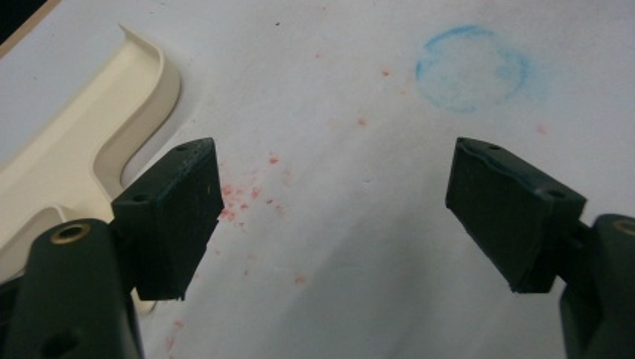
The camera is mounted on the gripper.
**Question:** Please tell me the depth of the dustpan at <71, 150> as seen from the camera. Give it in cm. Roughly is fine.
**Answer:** About 21 cm.

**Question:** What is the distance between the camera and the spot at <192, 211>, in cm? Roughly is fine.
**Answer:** It's 9 cm away.

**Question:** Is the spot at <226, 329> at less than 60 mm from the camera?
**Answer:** No

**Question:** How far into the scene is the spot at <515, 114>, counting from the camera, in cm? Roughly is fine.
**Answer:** The camera is 13 cm from the spot at <515, 114>.

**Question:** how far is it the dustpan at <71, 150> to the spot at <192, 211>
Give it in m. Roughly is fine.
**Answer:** That's roughly 0.18 m.

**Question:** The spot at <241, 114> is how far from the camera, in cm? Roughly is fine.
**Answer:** The depth is 18 cm.

